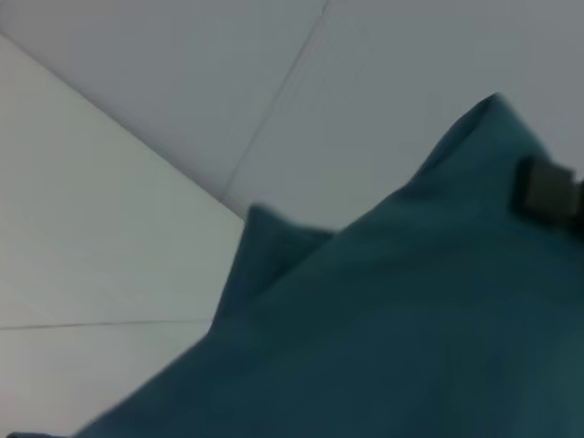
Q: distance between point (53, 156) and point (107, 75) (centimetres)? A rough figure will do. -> ~26 centimetres
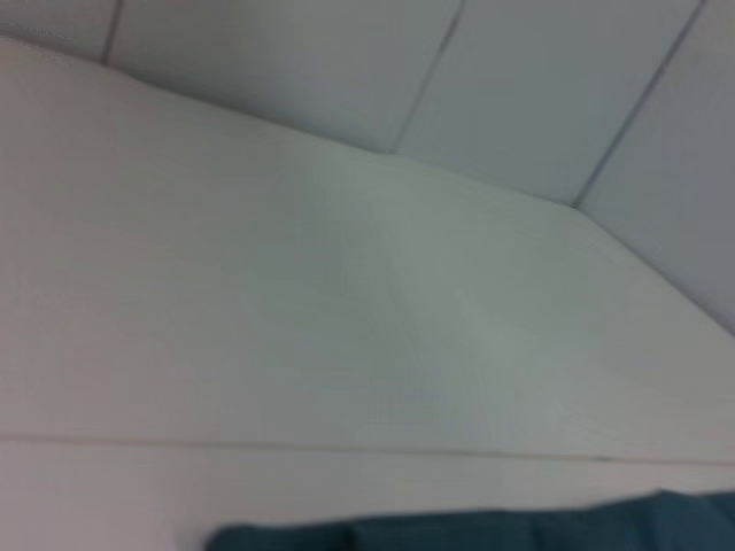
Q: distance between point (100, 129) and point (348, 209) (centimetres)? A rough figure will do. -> ~25 centimetres
